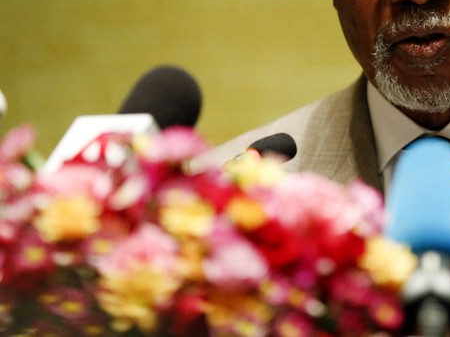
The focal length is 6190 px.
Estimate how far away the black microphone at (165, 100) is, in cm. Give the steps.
Edge pixels: (120, 104), (202, 104)
Actual size parallel to the image plane: about 5.3 cm
Size in the image = 202 - 120 = 82 px
Distance from the camera = focal length * actual size / size in the image = 6190 * 5.3 / 82 = 400.1 cm
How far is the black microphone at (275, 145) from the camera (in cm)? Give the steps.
Edge pixels: (250, 144), (296, 154)
Actual size parallel to the image plane: about 3.0 cm
Size in the image = sqrt((296 - 250)^2 + (154 - 144)^2) = 47 px
Distance from the camera = focal length * actual size / size in the image = 6190 * 3.0 / 47 = 395.1 cm
